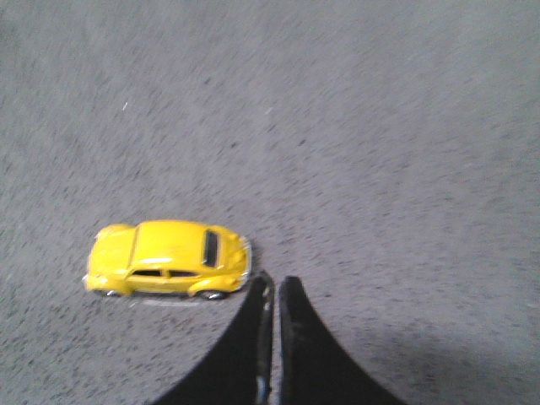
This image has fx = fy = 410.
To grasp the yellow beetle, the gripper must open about five centimetres.
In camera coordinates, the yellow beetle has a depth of twenty-six centimetres.
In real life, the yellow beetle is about eleven centimetres long.
